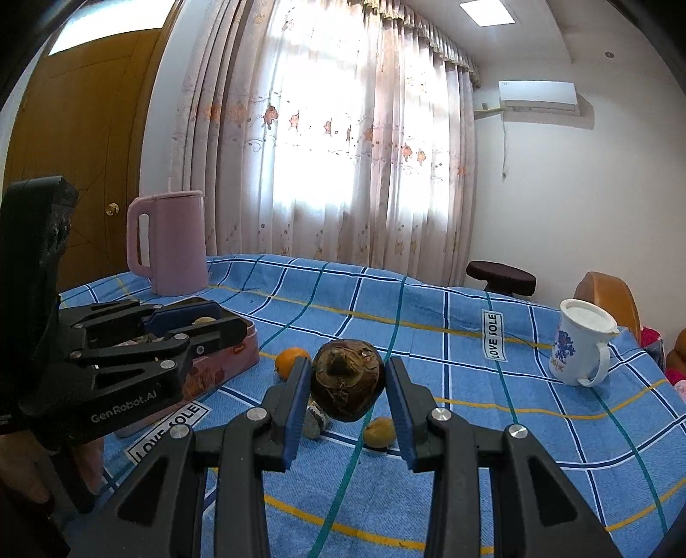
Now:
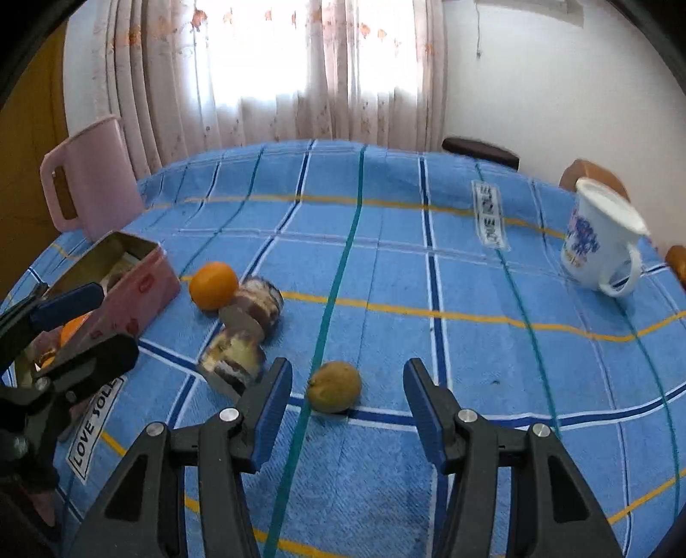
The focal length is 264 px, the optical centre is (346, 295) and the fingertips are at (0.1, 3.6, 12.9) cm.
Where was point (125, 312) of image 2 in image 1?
[219, 362]
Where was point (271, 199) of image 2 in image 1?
[328, 309]
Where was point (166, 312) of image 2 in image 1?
[247, 372]
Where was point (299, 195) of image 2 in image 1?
[351, 311]
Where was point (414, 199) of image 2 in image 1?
[438, 324]
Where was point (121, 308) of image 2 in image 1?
[217, 359]
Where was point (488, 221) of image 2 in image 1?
[492, 341]
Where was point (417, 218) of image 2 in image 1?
[439, 338]
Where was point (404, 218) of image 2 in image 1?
[429, 338]
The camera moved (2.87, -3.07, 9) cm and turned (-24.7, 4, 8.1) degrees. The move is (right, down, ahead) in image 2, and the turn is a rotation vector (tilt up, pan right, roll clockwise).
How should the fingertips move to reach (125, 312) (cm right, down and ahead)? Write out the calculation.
Match in image 1: (219, 362)
Lens distortion: too large to triangulate
Estimated depth ≈ 15.1 cm
Right of the camera ≈ -17.1 cm
Down from the camera ≈ 1.3 cm
Offset = (right, down, depth) − fingertips = (-17.1, 1.3, 15.1) − (0.1, 3.6, 12.9) = (-17.2, -2.3, 2.2) cm
Is that point where the fingertips would close? no
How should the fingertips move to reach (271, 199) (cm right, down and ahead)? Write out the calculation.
Match in image 1: (328, 309)
Lens distortion: too large to triangulate
Estimated depth ≈ 31.5 cm
Right of the camera ≈ -9.7 cm
Down from the camera ≈ -12.4 cm
Offset = (right, down, depth) − fingertips = (-9.7, -12.4, 31.5) − (0.1, 3.6, 12.9) = (-9.8, -16.0, 18.6) cm
Is that point where the fingertips would close? no
